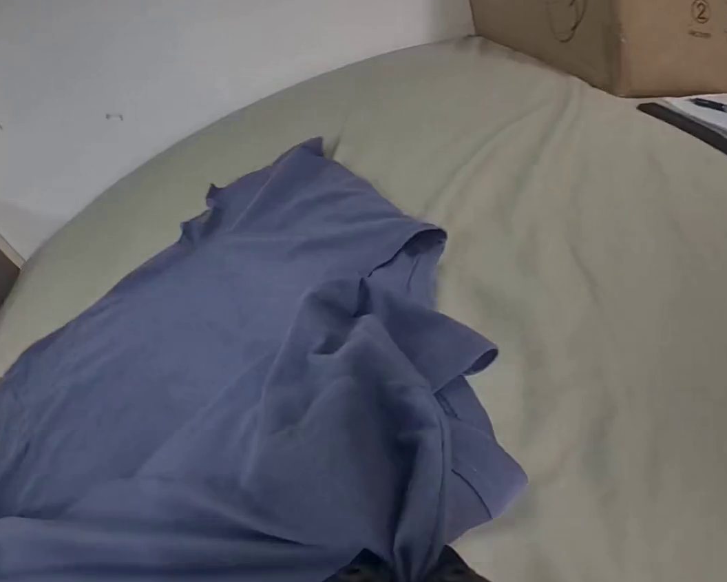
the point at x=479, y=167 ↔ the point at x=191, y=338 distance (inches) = 11.4
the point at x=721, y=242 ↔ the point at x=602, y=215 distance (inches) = 3.9
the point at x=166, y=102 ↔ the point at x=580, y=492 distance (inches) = 44.5
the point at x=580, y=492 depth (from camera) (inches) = 5.7
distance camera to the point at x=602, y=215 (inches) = 10.5
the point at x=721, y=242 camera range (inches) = 8.5
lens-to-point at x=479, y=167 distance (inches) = 13.9
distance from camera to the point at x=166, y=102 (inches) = 35.0
